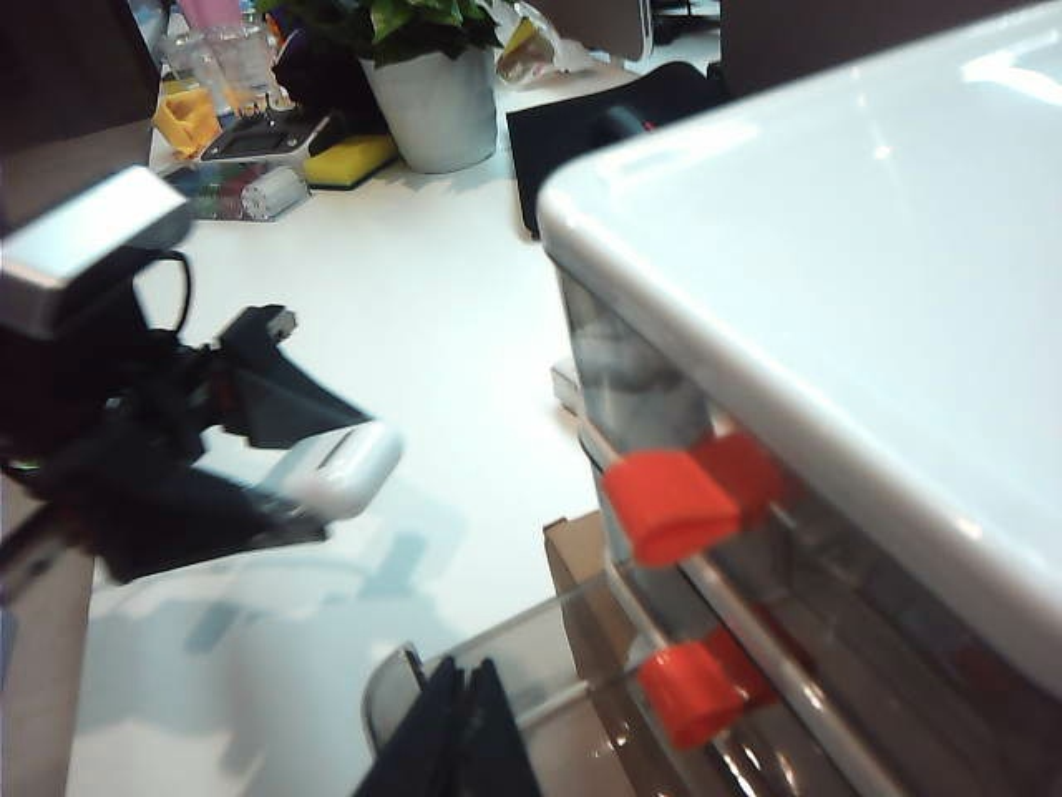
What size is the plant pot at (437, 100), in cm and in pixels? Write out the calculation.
Actual size: about 13.5 cm
Opposite edges: (426, 55), (441, 171)
Size in pixels = sqrt((441 - 426)^2 + (171 - 55)^2) = 117 px
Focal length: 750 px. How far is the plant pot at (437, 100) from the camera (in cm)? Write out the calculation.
Distance = focal length * actual size / size in pixels = 750 * 13.5 / 117 = 86.5 cm
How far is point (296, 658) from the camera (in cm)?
38.0
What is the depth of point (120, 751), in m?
0.35
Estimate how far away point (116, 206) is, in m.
0.25
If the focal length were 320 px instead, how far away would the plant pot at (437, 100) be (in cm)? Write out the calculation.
Distance = focal length * actual size / size in pixels = 320 * 13.5 / 117 = 36.9 cm
